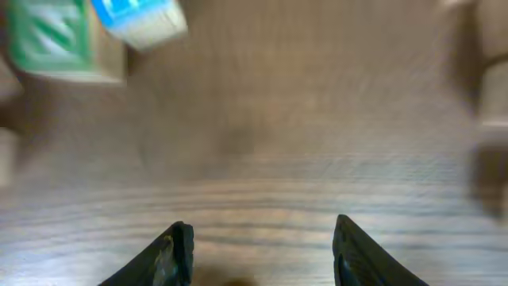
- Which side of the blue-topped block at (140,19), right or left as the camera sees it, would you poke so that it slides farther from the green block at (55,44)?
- left
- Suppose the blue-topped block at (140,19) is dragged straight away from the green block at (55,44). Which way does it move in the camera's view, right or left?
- right
